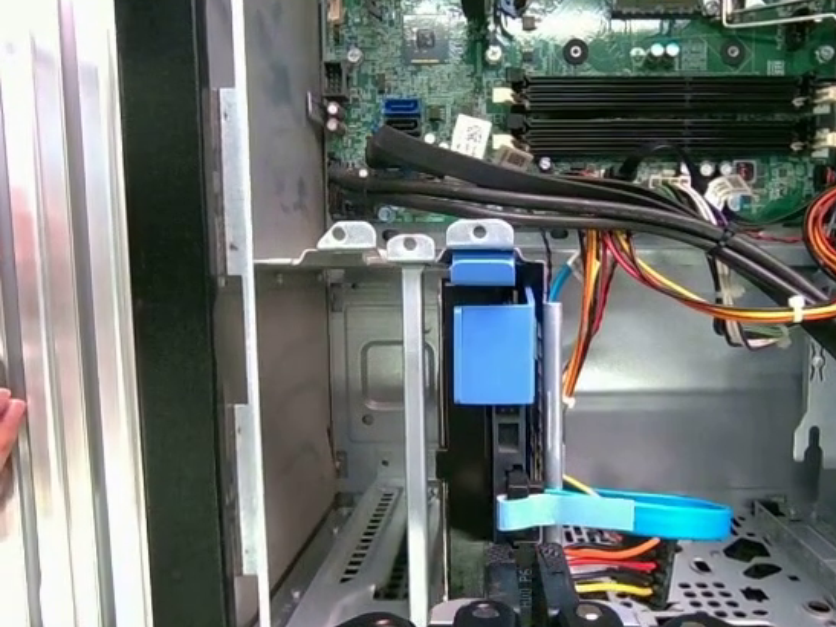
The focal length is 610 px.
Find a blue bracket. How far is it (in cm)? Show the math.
Location: (647, 514)
Opposite edges: (497, 508), (730, 518)
Span in the image = sqrt((730 - 497)^2 + (518 - 508)^2) = 233 px
Real span ≈ 6.4 cm
Depth = focal length * real span / span in the image = 610 * 6.4 / 233 = 16.8 cm
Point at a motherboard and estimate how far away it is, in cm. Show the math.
Location: (596, 55)
Opposite edges: (323, 43), (813, 96)
Span in the image = sqrt((813 - 323)^2 + (96 - 43)^2) = 493 px
Real span ≈ 23.1 cm
Depth = focal length * real span / span in the image = 610 * 23.1 / 493 = 28.6 cm
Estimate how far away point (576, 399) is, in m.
0.319
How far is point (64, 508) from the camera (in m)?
0.329
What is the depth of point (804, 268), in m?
0.294
